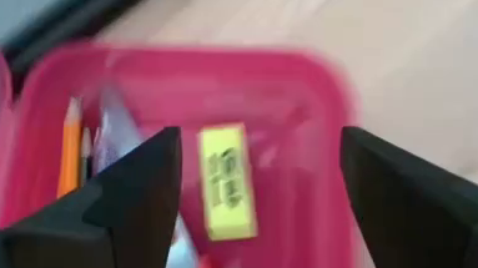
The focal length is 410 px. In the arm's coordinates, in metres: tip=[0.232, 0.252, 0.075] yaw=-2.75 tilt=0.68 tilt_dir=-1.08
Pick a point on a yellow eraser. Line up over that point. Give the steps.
Yellow eraser: at (230, 217)
Where the gripper would land: (264, 175)
Error right in the image ≈ -0.017 m
Error up in the image ≈ -0.019 m
Image right, in the arm's axes = (cos(yaw), sin(yaw)) = (cos(-2.75), sin(-2.75)) = (-0.924, -0.382)
Image up, in the arm's axes = (-sin(yaw), cos(yaw)) = (0.382, -0.924)
Move = error right * image right + error up * image up = -0.017 * (-0.924, -0.382) + (-0.019) * (0.382, -0.924) = (0.008, 0.024) m
Target = tip + move = (0.232, 0.252) + (0.008, 0.024) = (0.240, 0.276) m
Distance to move = sqrt(0.008^2 + 0.024^2) = 0.025 m
Lined up before moving (within 0.02 m)? 0.025 >= 0.02, so no
